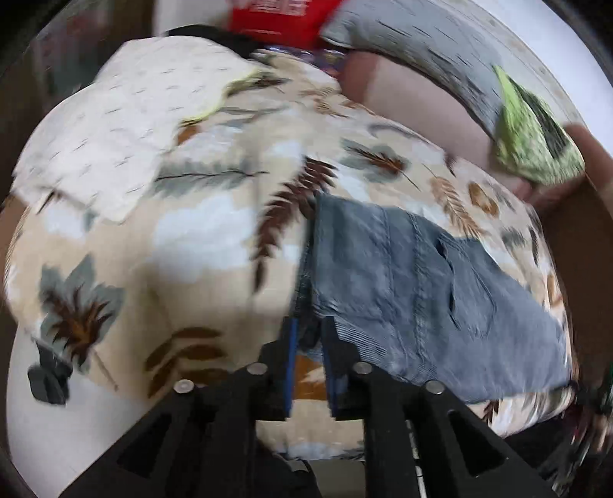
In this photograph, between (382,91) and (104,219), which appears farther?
(382,91)

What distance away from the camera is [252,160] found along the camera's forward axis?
250 mm

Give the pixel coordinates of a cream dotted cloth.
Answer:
(114, 124)

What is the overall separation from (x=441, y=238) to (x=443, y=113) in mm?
521

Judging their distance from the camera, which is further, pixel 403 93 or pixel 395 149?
pixel 403 93

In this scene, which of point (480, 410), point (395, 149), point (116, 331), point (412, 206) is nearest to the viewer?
point (116, 331)

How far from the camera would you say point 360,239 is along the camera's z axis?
0.213 meters

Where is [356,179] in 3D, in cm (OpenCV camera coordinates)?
(6.9, -9.8, 31.5)

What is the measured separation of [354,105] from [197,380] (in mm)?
623

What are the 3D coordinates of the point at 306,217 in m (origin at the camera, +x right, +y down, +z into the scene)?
(0.000, -0.033, 0.242)

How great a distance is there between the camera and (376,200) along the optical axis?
0.301 meters

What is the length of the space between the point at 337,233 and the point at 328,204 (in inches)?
1.38

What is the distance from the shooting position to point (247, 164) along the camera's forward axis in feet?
0.837

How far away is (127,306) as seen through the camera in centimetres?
14.7

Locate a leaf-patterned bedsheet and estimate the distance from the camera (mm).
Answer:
(199,236), 196 mm

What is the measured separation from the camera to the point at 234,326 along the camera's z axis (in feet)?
0.540

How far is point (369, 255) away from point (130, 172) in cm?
26.8

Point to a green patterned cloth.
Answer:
[535, 140]

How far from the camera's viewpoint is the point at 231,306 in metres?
0.172

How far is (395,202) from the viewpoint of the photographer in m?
0.311

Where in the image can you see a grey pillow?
[416,47]
